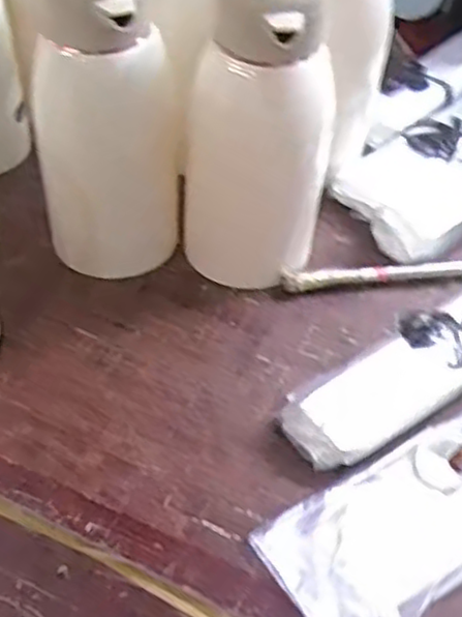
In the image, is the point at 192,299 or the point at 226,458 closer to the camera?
the point at 226,458

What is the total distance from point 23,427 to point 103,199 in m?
0.226

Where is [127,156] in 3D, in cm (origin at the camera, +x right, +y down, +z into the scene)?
(-9.6, -13.7, 67.9)

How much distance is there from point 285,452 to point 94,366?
0.190m

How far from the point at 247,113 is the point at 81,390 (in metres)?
0.278

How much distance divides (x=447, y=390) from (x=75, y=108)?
0.400 m

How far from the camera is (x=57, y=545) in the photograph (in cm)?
54.6

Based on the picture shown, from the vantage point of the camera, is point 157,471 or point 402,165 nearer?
point 157,471

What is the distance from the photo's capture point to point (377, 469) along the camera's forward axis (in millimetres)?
610

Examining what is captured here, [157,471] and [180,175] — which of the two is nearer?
[157,471]

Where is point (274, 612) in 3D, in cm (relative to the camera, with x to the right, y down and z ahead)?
(3.3, 22.9, 53.2)

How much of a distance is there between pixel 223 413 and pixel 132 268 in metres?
0.188

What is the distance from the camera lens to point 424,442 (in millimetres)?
627

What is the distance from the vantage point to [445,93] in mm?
928

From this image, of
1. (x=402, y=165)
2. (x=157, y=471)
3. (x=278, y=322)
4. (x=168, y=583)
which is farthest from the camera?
(x=402, y=165)

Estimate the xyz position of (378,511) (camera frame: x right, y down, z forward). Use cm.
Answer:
(12.0, 16.6, 58.2)

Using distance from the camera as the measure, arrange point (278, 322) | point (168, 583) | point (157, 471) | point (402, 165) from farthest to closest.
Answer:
point (402, 165) → point (278, 322) → point (157, 471) → point (168, 583)

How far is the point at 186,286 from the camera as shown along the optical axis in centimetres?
73.8

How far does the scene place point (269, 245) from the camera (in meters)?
0.711

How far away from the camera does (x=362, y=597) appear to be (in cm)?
53.0

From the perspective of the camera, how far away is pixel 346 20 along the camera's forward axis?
74.3 centimetres

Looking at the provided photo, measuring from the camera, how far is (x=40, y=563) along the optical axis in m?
0.534

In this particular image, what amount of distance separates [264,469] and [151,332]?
0.575 feet
